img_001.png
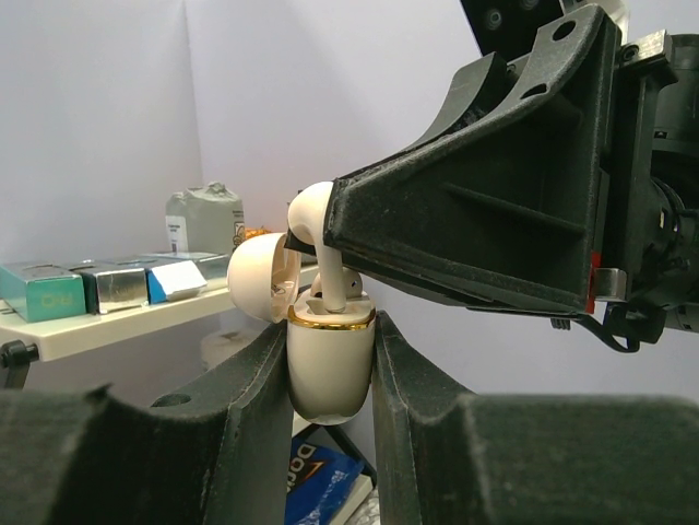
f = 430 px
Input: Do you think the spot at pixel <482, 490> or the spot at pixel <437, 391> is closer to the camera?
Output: The spot at pixel <482, 490> is the nearer one.
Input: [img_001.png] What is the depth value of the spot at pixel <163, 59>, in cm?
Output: Looks like 75.7 cm.
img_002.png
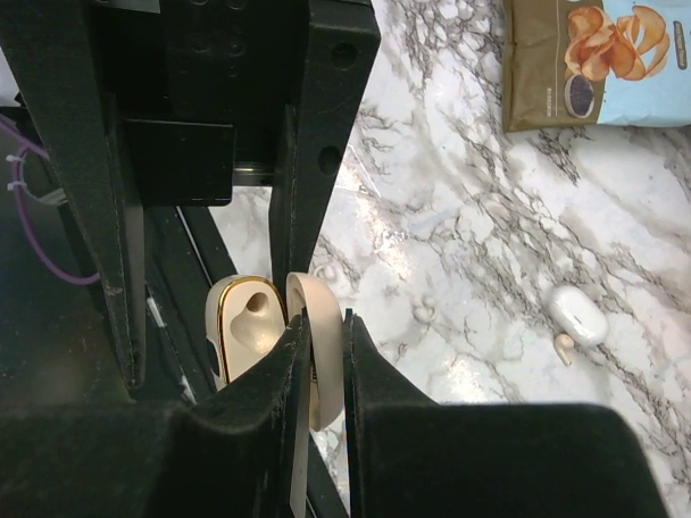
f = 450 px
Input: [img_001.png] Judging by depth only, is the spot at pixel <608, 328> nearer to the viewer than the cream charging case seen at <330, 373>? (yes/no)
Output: no
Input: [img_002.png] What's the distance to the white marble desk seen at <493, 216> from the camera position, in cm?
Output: I'd say 48.7 cm.
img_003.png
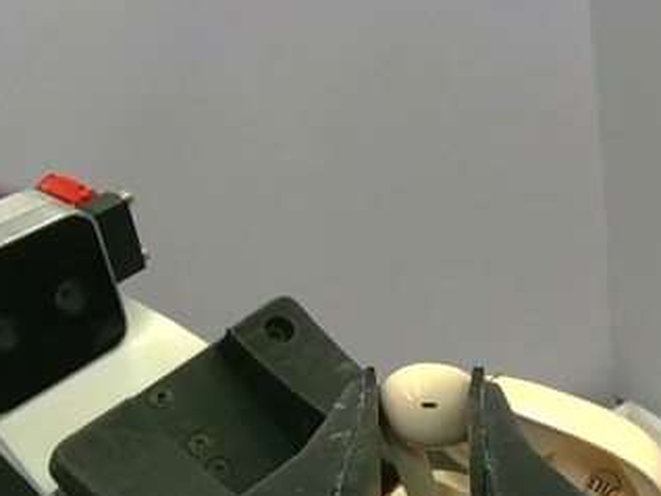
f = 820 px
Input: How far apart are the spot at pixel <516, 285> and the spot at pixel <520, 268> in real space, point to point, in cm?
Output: I'd say 2.0 cm.
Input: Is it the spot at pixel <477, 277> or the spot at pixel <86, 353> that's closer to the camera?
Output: The spot at pixel <86, 353> is nearer.
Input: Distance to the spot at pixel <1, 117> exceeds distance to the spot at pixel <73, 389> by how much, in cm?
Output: 42.3 cm.
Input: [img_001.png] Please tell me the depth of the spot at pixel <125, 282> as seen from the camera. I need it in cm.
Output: The camera is 42.7 cm from the spot at pixel <125, 282>.
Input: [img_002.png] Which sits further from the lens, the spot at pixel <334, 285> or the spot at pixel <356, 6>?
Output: That's the spot at pixel <334, 285>.
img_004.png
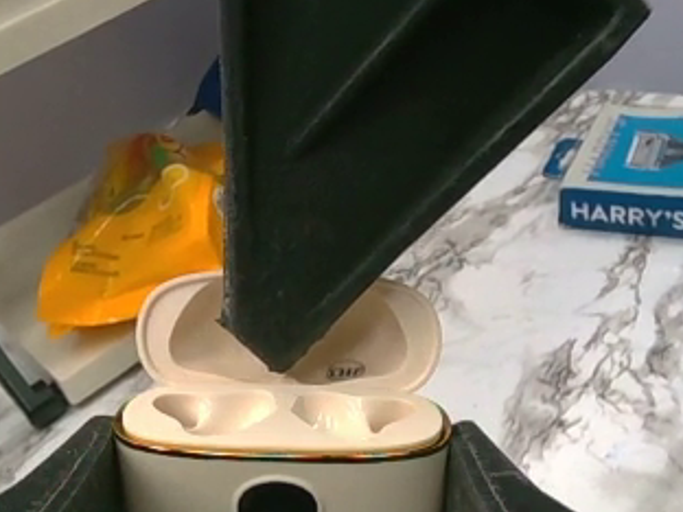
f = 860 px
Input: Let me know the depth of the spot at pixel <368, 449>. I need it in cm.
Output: I'd say 12.5 cm.
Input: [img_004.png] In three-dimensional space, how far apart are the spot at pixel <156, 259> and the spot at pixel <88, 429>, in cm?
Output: Straight line: 40.9 cm.
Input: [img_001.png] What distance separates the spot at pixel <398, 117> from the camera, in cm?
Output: Looks like 71.6 cm.
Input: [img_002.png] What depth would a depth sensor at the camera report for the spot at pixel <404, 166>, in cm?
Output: 50.4 cm, roughly.
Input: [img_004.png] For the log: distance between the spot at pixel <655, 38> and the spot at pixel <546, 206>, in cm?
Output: It's about 22.6 cm.
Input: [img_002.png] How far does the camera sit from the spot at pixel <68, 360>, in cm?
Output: 48.3 cm.
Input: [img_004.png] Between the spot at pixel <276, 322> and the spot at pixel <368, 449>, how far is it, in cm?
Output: My estimate is 3.0 cm.
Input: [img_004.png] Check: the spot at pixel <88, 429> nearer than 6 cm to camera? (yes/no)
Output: no
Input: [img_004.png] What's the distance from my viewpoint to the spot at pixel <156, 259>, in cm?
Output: Depth: 53.5 cm.
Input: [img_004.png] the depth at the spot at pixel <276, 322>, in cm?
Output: Roughly 14.5 cm from the viewpoint.
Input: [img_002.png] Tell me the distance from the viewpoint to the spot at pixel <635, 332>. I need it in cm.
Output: I'd say 45.5 cm.
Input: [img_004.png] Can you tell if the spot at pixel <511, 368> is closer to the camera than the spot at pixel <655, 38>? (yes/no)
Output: yes
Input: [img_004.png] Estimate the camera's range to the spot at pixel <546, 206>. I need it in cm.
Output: 62.0 cm or so.
